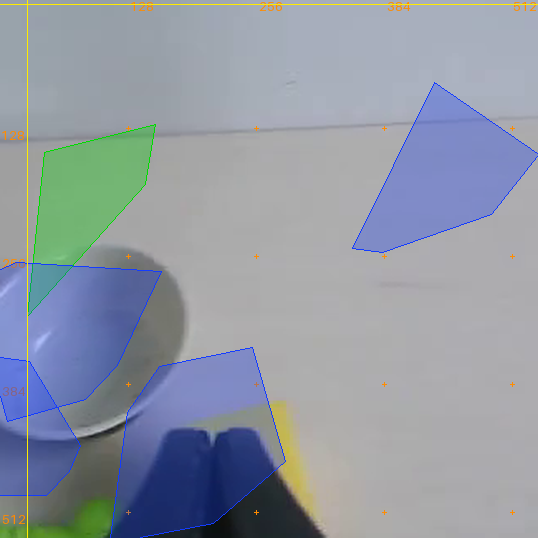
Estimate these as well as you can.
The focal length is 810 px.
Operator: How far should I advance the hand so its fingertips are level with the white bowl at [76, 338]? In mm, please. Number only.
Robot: 366
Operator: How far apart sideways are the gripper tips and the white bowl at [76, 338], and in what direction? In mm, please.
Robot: left: 78
